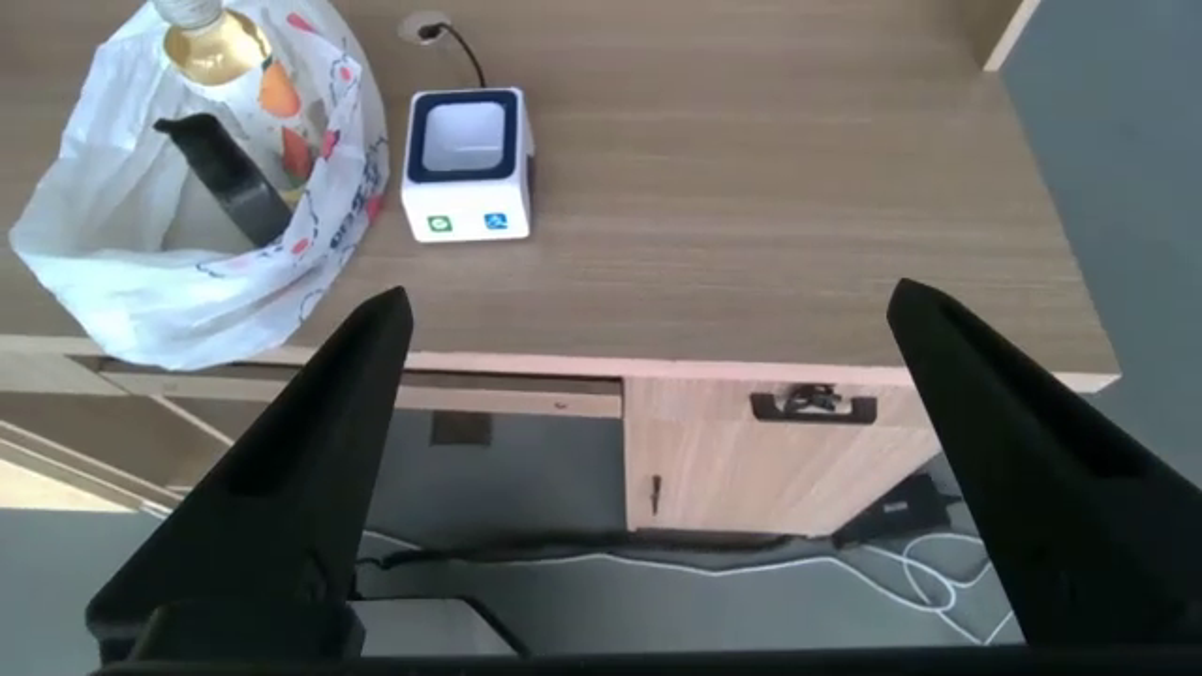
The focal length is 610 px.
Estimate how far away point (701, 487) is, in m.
0.778
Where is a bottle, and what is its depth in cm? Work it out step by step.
Position in the image: (228, 62)
Opposite edges: (216, 103), (277, 51)
Apparent size = sqrt((277 - 216)^2 + (103 - 51)^2) = 80 px
True size ≈ 6.3 cm
Distance = focal length * true size / apparent size = 610 * 6.3 / 80 = 48.0 cm
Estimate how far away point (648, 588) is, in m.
1.044
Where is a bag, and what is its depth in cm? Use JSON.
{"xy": [184, 307], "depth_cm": 44.4}
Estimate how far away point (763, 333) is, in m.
0.470
